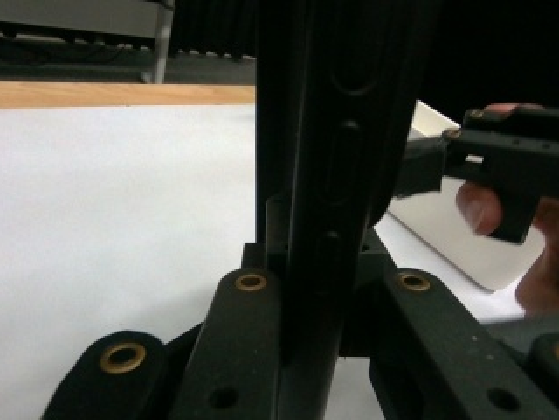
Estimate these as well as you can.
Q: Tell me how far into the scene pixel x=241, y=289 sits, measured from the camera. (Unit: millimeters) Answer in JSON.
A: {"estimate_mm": 73}
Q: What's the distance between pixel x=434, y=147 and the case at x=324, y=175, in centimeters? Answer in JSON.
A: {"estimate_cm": 11.8}
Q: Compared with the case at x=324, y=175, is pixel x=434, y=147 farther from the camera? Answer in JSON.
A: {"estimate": true}
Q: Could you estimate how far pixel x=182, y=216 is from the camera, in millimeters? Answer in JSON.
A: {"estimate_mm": 309}
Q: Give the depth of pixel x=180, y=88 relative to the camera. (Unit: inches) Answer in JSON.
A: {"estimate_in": 21.5}
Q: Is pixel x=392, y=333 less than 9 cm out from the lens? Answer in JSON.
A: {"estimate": true}
